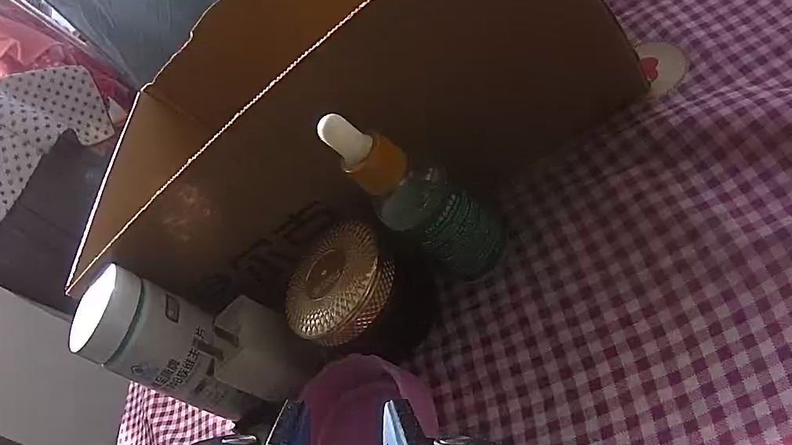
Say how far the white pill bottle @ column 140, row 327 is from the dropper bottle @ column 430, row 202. 14.8 cm
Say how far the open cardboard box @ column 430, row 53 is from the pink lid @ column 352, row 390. 14.2 cm
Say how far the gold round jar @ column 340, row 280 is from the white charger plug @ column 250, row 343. 5.7 cm
